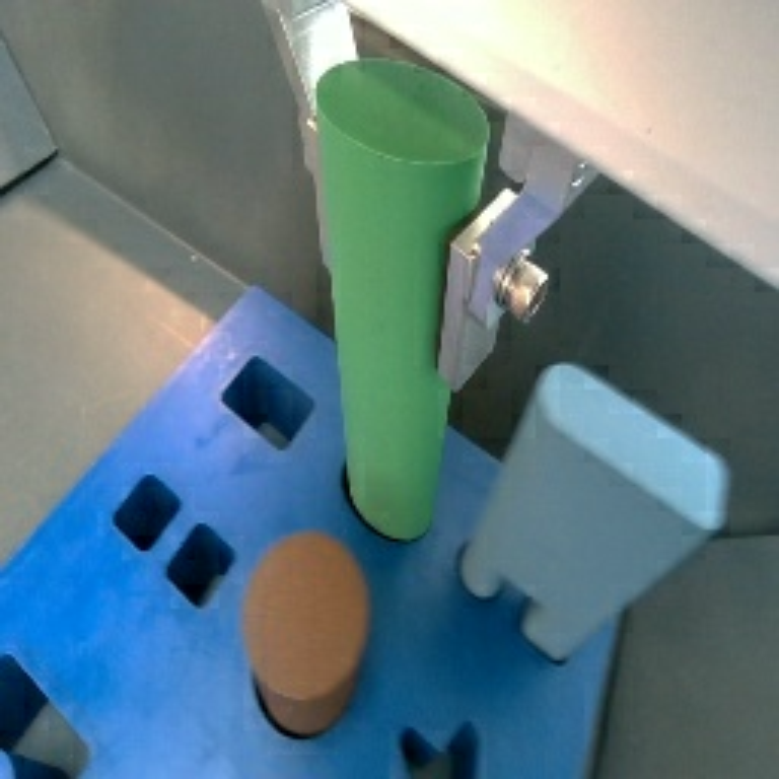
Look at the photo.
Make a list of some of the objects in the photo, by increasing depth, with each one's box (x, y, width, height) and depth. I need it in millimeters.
light blue plastic block: [463, 365, 264, 295]; 138 mm
brown oval cylinder: [243, 533, 125, 203]; 153 mm
blue board with holes: [0, 289, 615, 490]; 193 mm

